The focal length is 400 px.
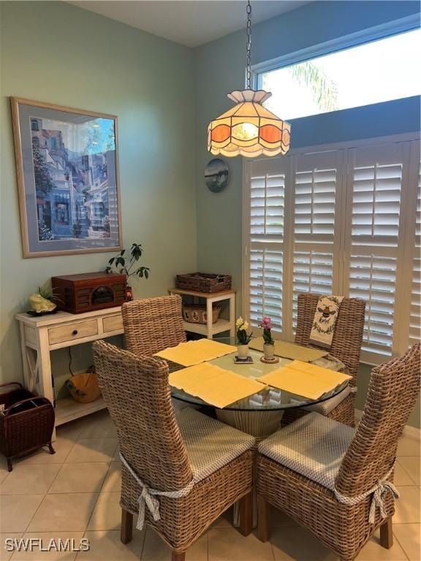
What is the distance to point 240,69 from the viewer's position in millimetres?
3381

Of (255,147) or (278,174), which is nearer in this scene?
(255,147)

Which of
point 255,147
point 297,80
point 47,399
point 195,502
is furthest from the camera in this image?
point 297,80

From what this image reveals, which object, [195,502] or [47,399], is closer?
[195,502]

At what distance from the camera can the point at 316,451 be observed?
1.76m

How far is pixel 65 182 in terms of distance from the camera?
2.96 meters

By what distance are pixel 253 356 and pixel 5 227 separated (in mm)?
1860

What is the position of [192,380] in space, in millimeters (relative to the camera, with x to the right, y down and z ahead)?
(-88, 492, 1944)

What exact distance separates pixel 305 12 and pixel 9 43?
2.10 meters

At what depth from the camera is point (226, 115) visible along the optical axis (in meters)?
1.88

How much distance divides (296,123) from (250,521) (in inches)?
106

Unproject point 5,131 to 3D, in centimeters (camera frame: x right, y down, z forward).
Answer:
(-136, -99, 264)

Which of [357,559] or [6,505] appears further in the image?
[6,505]

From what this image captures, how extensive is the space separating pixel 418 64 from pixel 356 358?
6.23ft

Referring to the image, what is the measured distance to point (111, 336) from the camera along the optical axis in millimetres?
3135

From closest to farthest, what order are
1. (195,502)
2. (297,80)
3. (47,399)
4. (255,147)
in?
(195,502) < (255,147) < (47,399) < (297,80)

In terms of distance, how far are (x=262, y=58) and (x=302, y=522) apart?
324 centimetres

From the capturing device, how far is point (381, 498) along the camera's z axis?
1.61m

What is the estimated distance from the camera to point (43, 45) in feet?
9.07

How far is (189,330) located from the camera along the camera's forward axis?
354 cm

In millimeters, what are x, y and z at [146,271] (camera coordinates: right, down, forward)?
(-559, -80, 3471)

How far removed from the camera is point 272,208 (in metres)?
3.25

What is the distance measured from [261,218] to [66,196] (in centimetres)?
155
